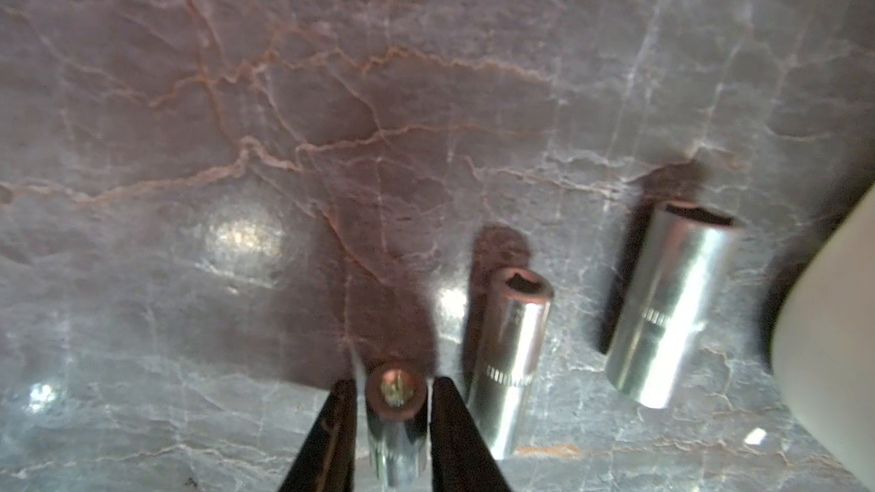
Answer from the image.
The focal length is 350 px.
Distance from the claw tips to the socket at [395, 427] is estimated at 0.010 m.
